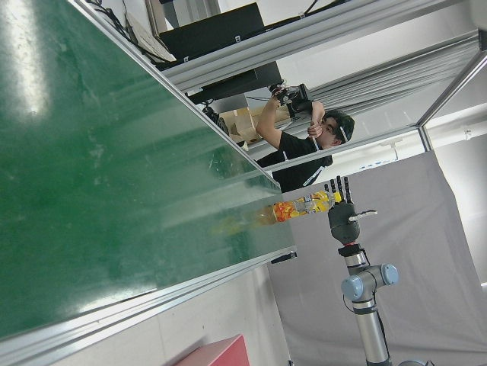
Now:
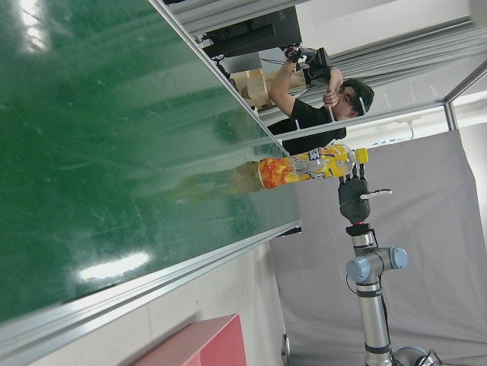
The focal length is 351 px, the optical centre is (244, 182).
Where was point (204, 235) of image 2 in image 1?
[209, 257]
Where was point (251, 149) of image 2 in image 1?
[242, 182]
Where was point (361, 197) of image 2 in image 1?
[350, 219]
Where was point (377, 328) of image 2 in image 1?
[375, 343]
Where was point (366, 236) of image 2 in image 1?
[358, 256]
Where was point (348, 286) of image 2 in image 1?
[345, 305]
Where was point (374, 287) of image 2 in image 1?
[369, 304]
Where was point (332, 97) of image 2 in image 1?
[315, 129]
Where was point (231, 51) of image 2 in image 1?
[219, 95]
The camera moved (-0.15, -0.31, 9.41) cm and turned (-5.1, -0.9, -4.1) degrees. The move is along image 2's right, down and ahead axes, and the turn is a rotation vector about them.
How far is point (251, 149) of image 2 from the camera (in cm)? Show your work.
Same point in image 1: (242, 182)
Lens distortion: small
Without the rotation = (242, 182) rotated by (5.1, 0.9, 4.1) degrees = (249, 151)
Parallax in x = 249 − 251 = -2 px, too small to triangulate
Depth by eye ≈ 68.5 cm
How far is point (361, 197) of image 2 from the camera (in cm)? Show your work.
Same point in image 1: (350, 219)
Lens distortion: small
Without the rotation = (350, 219) rotated by (5.1, 0.9, 4.1) degrees = (354, 195)
Parallax in x = 354 − 361 = -7 px, too small to triangulate
Depth by eye ≈ 126.2 cm
